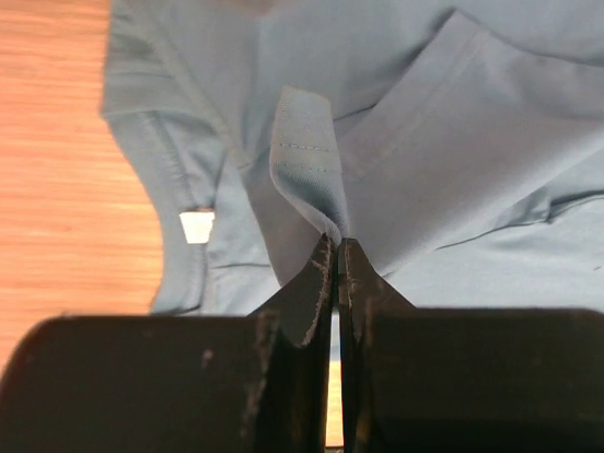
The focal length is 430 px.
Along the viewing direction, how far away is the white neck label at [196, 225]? 28.1 centimeters
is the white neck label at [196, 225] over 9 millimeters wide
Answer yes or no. yes
